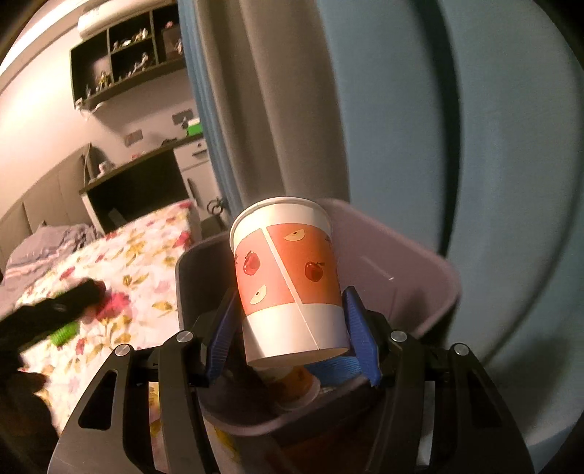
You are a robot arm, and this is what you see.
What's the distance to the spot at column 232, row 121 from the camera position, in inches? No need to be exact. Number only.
14
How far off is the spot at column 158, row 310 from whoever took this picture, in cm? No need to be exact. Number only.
24
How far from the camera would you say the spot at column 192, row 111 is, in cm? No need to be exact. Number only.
153
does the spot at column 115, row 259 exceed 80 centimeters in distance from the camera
No
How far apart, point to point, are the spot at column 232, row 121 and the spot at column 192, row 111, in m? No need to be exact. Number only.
1.62
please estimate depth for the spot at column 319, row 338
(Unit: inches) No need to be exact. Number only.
3
